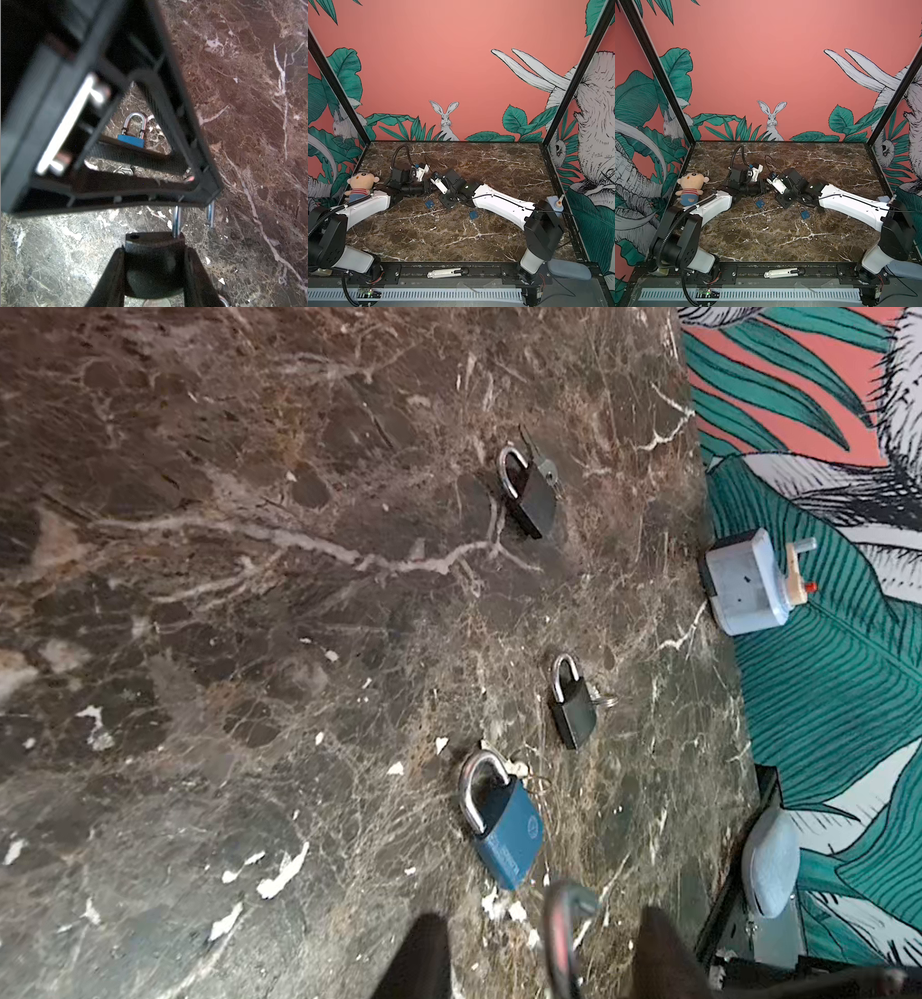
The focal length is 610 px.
Q1. Robot, how far forward along the approach axis is the black padlock located at (570, 712) from your fingertips? Roughly is fine. Reply in plain English.
A1. To be level with the black padlock located at (570, 712), the gripper must still advance 0.23 meters.

Q2. Align with the black padlock located at (570, 712): left or right? Reply in plain English.
A2. Compared with the jaws, the black padlock located at (570, 712) is off to the right.

